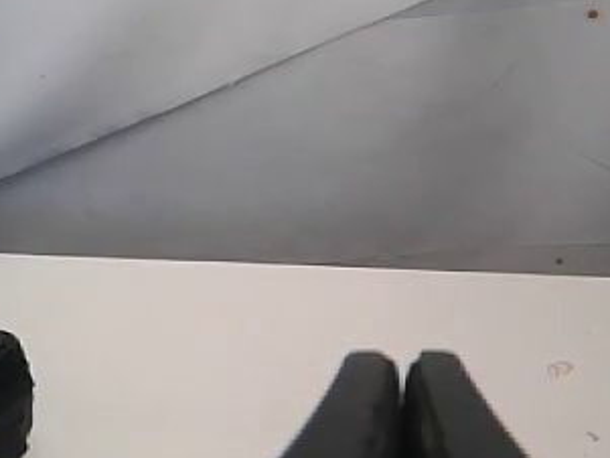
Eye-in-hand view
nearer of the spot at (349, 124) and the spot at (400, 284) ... spot at (400, 284)
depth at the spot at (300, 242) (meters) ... 1.04
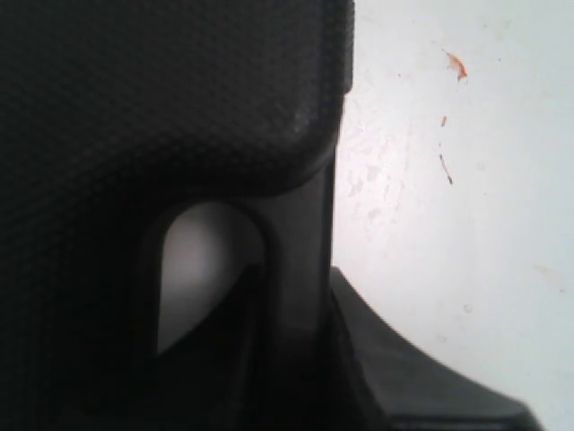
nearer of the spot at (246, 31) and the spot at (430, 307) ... spot at (246, 31)
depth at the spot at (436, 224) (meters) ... 0.13
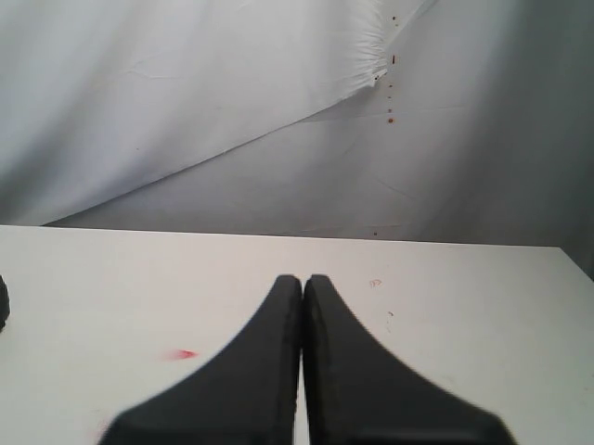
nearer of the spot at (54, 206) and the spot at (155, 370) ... spot at (155, 370)
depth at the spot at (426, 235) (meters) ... 1.01
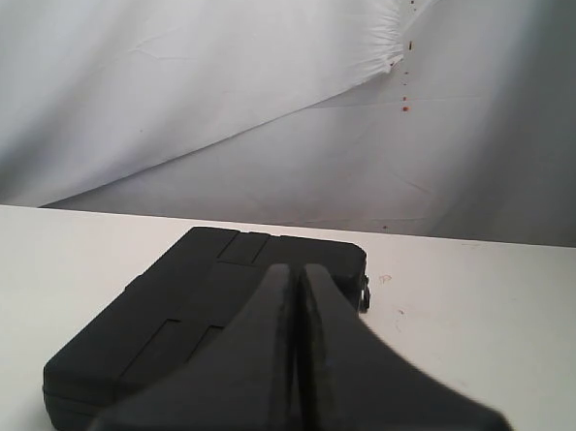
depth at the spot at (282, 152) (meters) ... 0.97
